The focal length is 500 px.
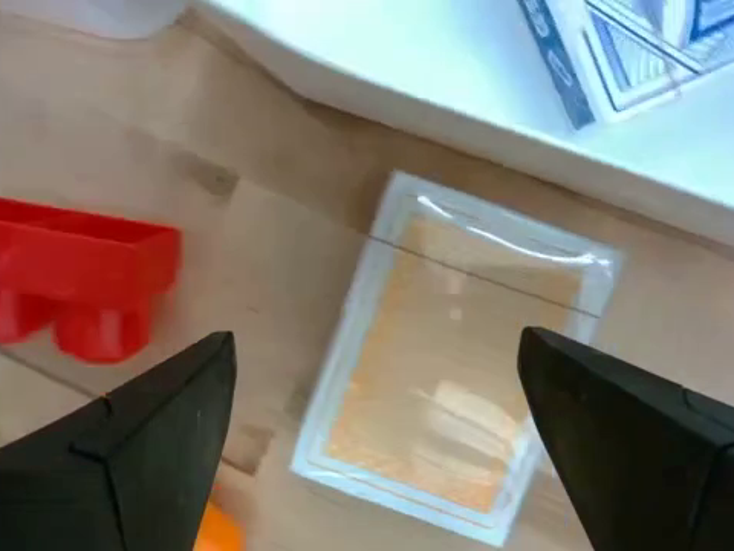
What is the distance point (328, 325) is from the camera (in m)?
0.157

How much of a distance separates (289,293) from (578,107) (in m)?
0.098

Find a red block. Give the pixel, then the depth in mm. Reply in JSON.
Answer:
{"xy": [48, 276], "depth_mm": 124}

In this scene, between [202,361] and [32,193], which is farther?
[32,193]

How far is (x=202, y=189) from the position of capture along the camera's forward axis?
15.3 cm

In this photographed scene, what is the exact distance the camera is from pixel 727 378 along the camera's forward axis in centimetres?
15.8

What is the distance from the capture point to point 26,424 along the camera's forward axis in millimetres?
160

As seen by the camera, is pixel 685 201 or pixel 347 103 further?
pixel 347 103

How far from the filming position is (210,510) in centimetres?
14.8

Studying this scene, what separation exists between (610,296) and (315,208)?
0.310 feet

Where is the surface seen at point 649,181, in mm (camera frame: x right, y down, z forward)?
(56, -19, 100)

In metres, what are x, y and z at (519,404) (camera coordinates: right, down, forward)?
(0.047, 0.040, 0.158)

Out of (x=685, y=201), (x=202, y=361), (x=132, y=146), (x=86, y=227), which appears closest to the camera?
(x=202, y=361)

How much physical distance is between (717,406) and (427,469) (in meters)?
0.089

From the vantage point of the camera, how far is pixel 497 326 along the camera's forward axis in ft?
0.513

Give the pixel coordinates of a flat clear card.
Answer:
[450, 360]

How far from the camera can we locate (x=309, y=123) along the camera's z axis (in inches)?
5.95

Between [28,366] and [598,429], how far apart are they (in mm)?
169

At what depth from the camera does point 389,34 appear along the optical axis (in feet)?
0.477
